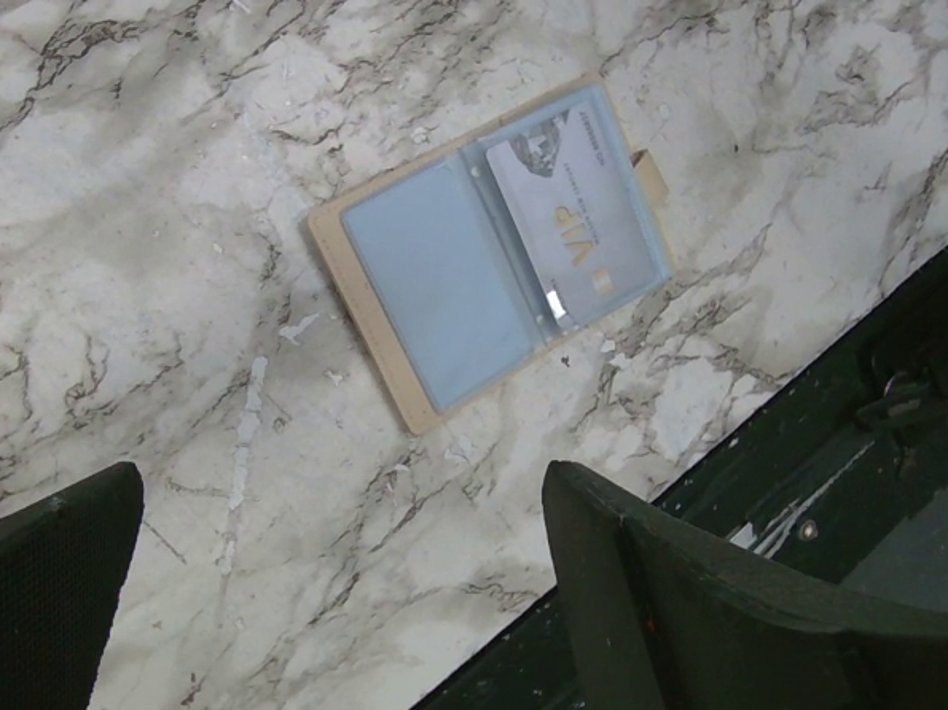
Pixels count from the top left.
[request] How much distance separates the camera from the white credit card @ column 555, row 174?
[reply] That's 30.1 centimeters.
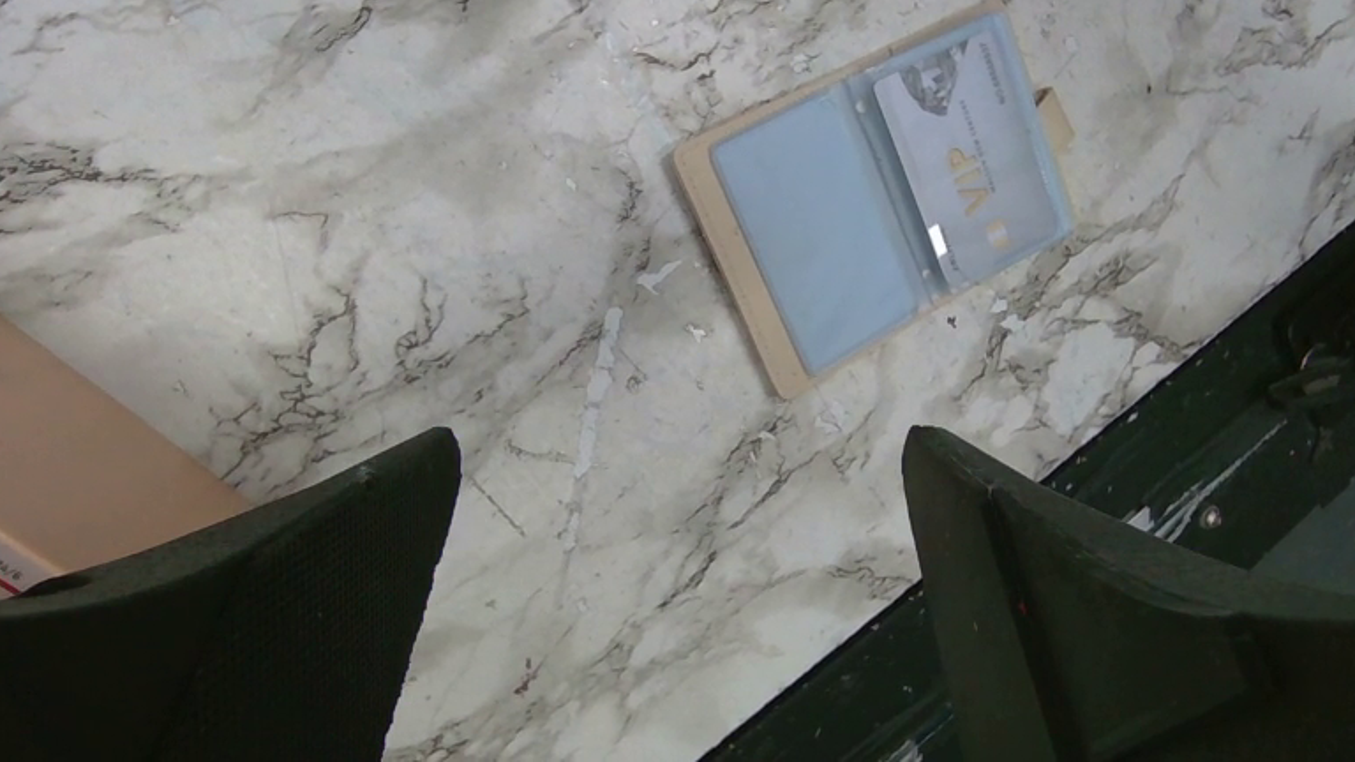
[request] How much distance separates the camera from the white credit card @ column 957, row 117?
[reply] That's 29.8 centimeters.
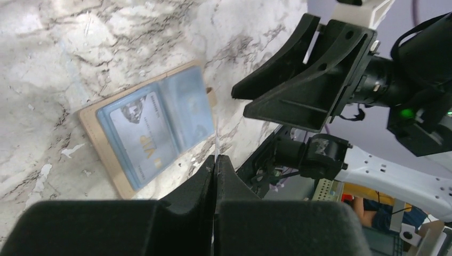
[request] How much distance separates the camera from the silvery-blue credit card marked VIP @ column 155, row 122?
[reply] That's 24.8 centimeters.
